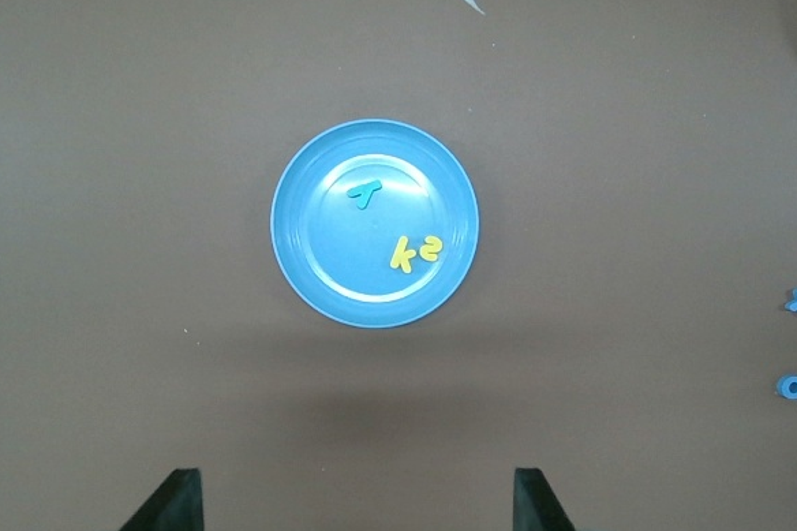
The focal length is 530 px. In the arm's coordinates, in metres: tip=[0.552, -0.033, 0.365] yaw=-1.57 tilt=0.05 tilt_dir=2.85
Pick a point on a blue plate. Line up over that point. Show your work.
Blue plate: at (375, 220)
Spot straight below the gripper: (388, 293)
Gap right in the picture ≈ -0.011 m
Gap up in the picture ≈ 0.071 m
Picture right, in the arm's axes = (cos(yaw), sin(yaw)) = (cos(-1.57), sin(-1.57)) = (0.001, -1.000)
Picture up, in the arm's axes = (-sin(yaw), cos(yaw)) = (1.000, 0.001)
Move = gap right * picture right + gap up * picture up = -0.011 * (0.001, -1.000) + 0.071 * (1.000, 0.001) = (0.071, 0.011) m
Target = tip + move = (0.552, -0.033) + (0.071, 0.011) = (0.623, -0.022) m
Length of the move = sqrt(0.071^2 + 0.011^2) = 0.072 m
Lined up to begin with (within 0.02 m)? 0.072 >= 0.02, so no
